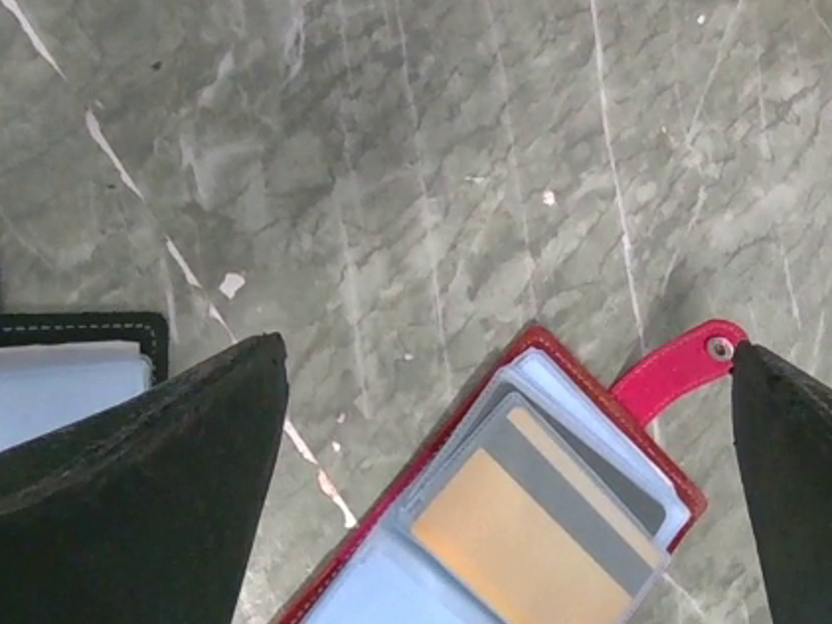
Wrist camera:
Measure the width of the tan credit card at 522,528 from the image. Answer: Approx. 2.2 inches
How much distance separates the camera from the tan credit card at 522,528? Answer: Approx. 11.3 inches
